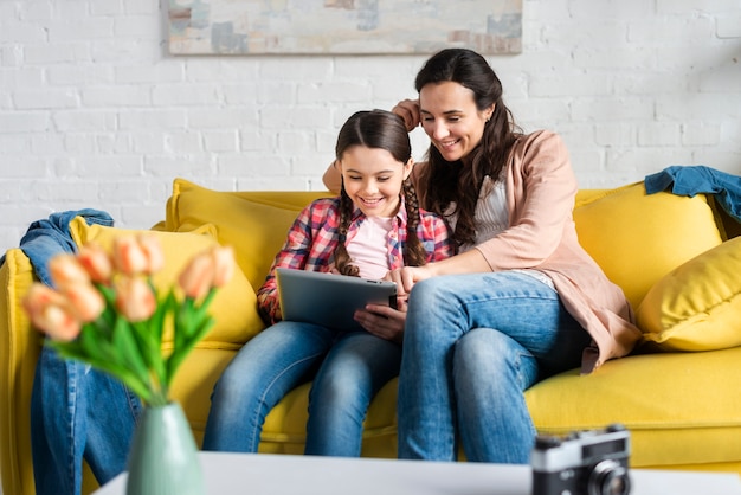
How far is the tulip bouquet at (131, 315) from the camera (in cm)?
85.5
